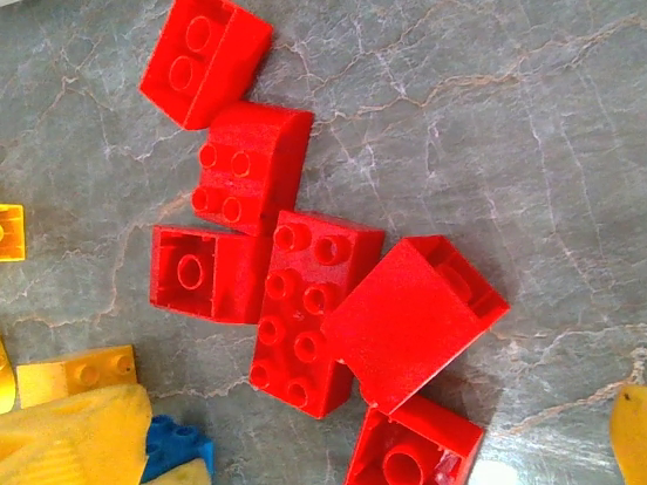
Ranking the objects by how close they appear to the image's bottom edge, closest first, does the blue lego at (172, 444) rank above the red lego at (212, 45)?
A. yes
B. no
A. yes
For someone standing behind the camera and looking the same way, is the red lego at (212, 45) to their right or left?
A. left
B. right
A. left
